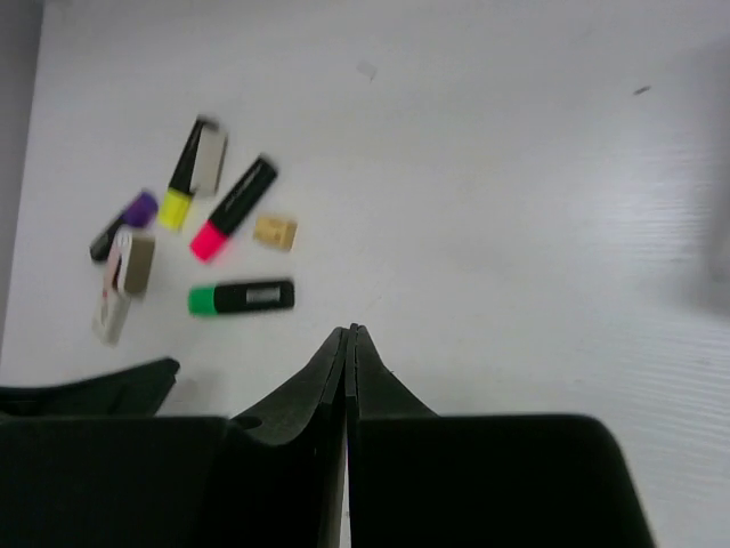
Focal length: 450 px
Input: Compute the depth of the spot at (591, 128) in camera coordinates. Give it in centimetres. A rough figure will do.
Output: 26 cm.
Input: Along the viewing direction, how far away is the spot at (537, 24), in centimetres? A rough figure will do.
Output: 28 cm.
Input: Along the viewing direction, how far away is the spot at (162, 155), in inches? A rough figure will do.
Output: 18 in.
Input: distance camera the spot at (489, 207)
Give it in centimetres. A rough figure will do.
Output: 29 cm.
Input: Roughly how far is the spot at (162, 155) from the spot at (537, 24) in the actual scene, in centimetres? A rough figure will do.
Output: 35 cm.
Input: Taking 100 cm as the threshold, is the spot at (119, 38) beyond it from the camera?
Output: No.
